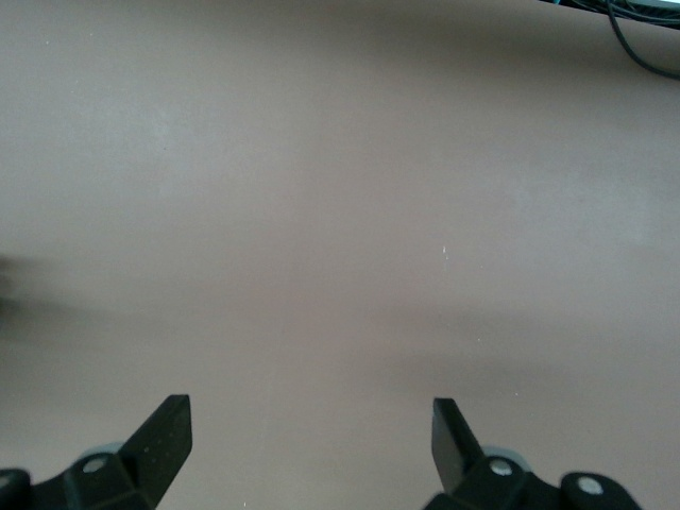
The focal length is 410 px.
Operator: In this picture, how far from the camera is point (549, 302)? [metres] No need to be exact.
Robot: About 0.58 m from the camera.
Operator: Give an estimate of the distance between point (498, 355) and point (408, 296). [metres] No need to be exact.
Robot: Approximately 0.16 m.
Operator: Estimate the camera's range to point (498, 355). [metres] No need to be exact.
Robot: The camera is 0.59 m from point (498, 355).
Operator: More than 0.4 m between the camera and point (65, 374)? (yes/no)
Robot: yes
